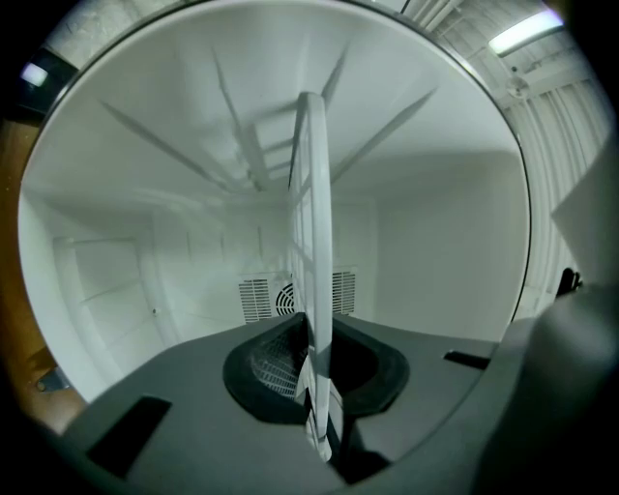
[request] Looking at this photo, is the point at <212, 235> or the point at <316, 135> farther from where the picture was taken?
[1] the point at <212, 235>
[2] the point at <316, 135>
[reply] [1] the point at <212, 235>
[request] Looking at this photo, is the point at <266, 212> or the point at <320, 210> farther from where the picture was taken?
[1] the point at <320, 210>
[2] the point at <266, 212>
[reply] [2] the point at <266, 212>
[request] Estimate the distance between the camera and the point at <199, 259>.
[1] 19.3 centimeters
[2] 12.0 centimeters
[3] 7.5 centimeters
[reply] [1] 19.3 centimeters
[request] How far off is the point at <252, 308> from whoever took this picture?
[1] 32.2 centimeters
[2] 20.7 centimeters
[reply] [2] 20.7 centimeters
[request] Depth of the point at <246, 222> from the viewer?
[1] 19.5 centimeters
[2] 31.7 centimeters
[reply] [1] 19.5 centimeters
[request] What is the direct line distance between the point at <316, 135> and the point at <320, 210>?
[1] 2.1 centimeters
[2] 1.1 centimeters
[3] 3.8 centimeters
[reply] [3] 3.8 centimeters
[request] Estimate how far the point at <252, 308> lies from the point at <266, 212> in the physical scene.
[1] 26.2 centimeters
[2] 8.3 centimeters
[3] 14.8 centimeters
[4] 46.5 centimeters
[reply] [3] 14.8 centimeters
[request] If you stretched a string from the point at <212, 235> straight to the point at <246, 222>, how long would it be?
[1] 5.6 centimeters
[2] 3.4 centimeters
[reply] [1] 5.6 centimeters
